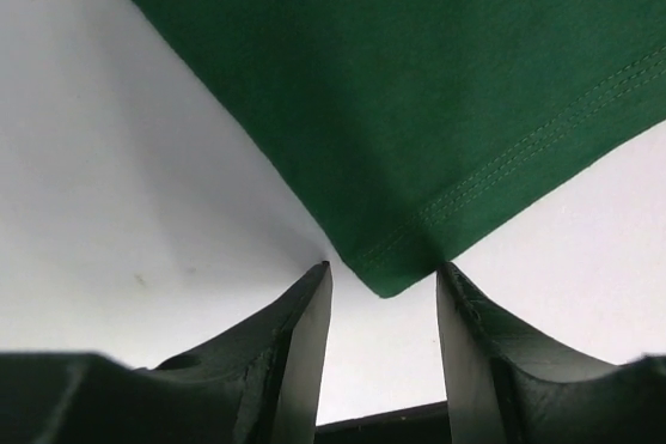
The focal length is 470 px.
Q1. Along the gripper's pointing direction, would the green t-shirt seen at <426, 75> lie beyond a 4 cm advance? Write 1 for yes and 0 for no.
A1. 0

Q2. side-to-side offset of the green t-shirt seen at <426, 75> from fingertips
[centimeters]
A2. 1.2 cm right

